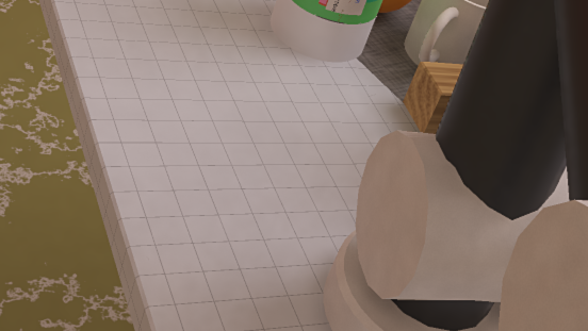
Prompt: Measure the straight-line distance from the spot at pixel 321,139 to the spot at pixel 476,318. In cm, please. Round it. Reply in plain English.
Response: My estimate is 23 cm.

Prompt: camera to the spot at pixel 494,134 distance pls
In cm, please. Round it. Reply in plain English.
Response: Its depth is about 55 cm.

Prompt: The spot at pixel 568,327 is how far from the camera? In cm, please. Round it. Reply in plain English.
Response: The depth is 40 cm.

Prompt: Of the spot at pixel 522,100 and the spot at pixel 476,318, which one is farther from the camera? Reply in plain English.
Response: That would be the spot at pixel 476,318.

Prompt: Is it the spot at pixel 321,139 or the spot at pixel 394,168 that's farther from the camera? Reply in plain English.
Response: Farther: the spot at pixel 321,139

